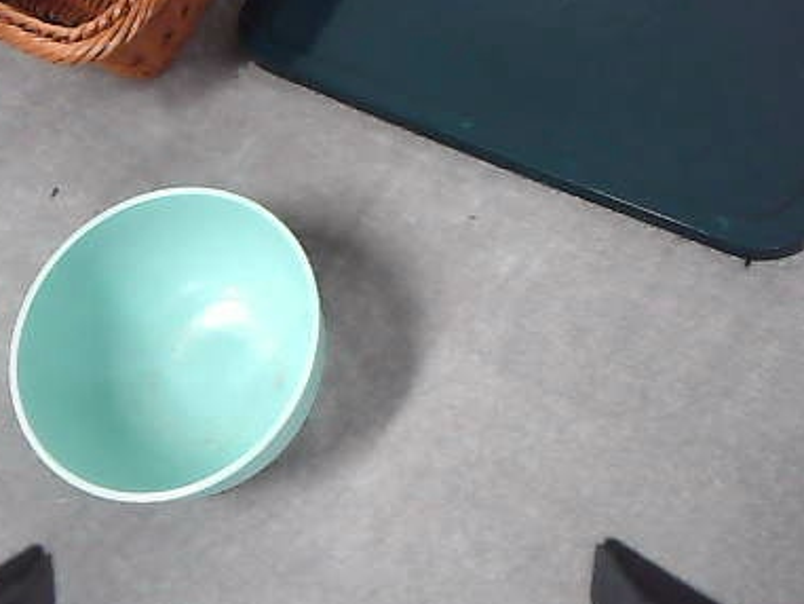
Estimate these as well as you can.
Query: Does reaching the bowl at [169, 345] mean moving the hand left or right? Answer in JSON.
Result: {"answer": "left"}
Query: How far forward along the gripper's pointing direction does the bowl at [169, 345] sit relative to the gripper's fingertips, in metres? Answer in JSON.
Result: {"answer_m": 0.262}
